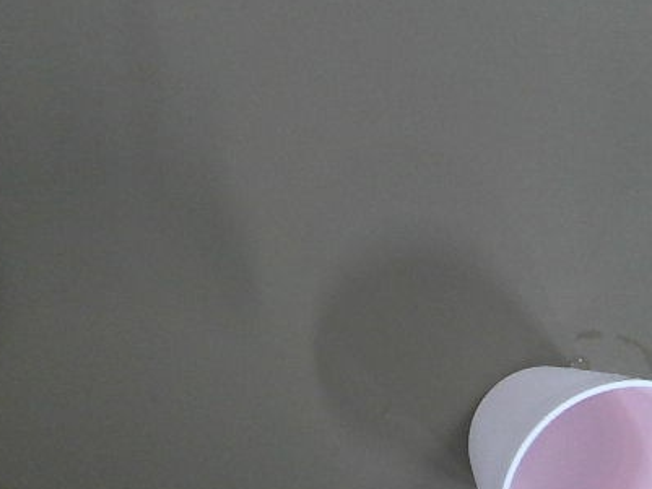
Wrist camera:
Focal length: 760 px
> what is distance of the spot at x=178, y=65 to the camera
around 276 mm
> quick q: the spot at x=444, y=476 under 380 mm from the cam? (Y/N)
Y
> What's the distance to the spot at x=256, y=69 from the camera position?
around 277 mm
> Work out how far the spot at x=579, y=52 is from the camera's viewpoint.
around 281 mm
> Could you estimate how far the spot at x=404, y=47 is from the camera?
around 279 mm
